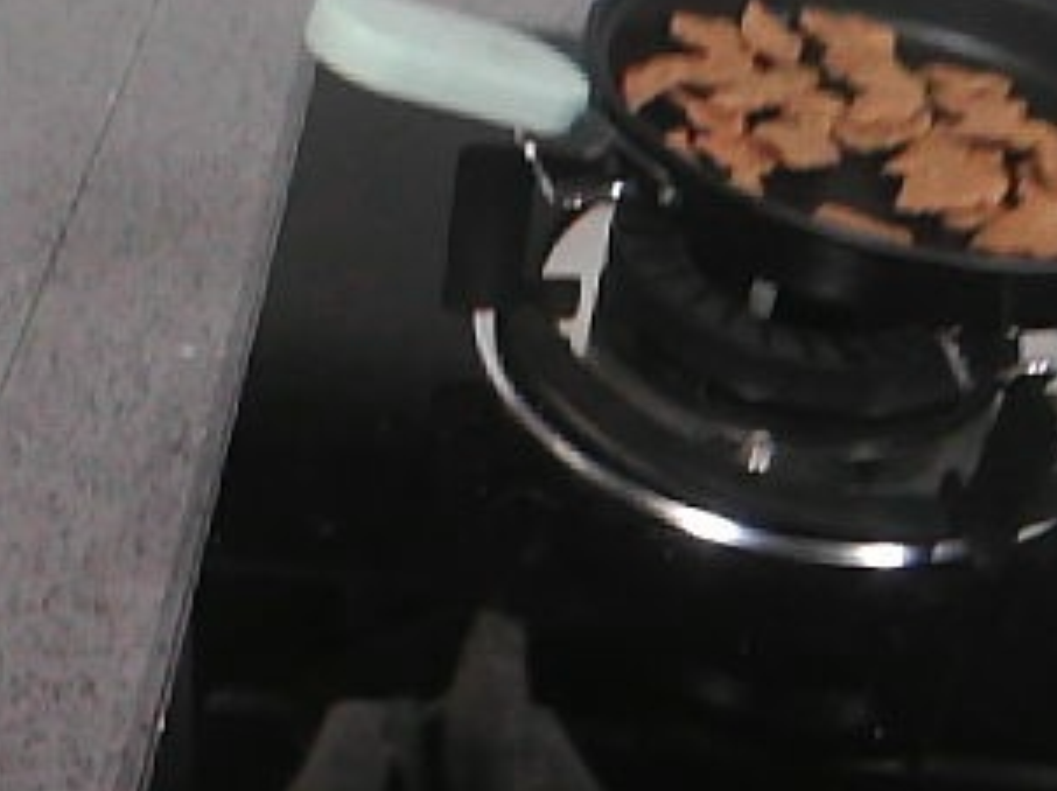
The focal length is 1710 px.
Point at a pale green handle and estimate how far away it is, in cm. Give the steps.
Location: (442, 47)
Endpoints: (306, 21), (589, 101)
Size in pixels = sqrt((589 - 306)^2 + (101 - 21)^2) = 294 px
Real size ≈ 6.5 cm
Depth = focal length * real size / size in pixels = 1710 * 6.5 / 294 = 37.8 cm
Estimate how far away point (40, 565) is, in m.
0.40
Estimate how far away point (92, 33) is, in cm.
58.5
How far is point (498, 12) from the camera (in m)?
0.62
